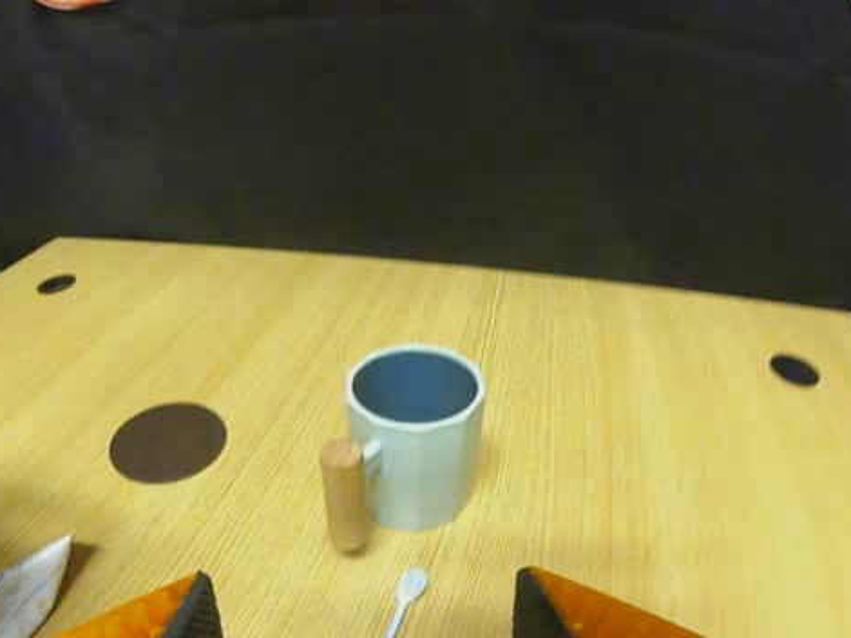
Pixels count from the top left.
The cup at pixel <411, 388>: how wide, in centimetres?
I'd say 6.7 cm.
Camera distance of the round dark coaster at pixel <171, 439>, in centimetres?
It's 40.9 cm away.
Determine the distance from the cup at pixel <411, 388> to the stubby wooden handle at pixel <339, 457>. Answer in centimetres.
The distance is about 9.2 cm.
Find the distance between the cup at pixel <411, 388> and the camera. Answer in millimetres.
It's 352 mm away.
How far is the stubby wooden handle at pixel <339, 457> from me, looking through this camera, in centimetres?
27.6 cm from the camera.
